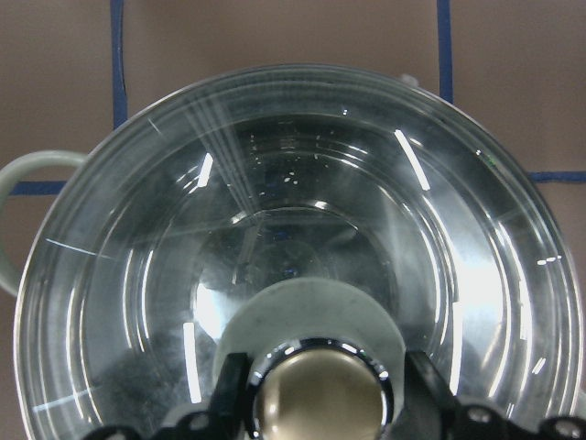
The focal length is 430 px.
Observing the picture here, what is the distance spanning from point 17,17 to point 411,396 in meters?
0.354

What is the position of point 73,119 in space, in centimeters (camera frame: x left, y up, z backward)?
(16.1, 7.3, -30.9)

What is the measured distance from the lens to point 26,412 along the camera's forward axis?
0.170m

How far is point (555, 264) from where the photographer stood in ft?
0.588

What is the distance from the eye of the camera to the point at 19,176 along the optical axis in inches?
7.54

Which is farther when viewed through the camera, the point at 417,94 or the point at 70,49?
the point at 70,49

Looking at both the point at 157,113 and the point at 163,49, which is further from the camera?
the point at 163,49

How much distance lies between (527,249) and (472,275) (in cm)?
2.8

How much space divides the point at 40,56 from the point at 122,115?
72 mm

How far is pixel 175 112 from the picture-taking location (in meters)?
0.177

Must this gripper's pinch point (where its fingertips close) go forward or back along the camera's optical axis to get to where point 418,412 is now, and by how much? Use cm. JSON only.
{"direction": "back", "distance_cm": 2.2}

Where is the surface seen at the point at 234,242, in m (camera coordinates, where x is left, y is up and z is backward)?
(0.030, -0.011, -0.214)

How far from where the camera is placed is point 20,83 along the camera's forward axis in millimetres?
306

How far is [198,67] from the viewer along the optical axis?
1.025 feet

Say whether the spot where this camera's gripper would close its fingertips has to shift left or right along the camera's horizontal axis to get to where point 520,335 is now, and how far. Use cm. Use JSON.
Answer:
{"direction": "right", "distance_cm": 9.0}

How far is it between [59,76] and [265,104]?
208 mm

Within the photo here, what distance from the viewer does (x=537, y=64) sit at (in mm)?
325

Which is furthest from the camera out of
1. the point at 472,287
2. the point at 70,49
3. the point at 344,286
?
the point at 70,49

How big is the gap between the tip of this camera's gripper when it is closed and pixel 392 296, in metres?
0.075

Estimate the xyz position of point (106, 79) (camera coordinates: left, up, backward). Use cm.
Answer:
(13.7, 10.2, -30.9)

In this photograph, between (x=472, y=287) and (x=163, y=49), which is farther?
(x=163, y=49)

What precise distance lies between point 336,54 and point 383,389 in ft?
0.838

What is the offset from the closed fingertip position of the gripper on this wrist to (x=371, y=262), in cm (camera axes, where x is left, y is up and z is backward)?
(-2.8, 3.6, -6.0)

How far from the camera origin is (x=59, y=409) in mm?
177

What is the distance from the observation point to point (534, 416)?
19.1 centimetres

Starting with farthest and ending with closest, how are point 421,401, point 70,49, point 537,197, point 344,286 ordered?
point 70,49 → point 537,197 → point 344,286 → point 421,401

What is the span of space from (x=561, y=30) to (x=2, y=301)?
468mm
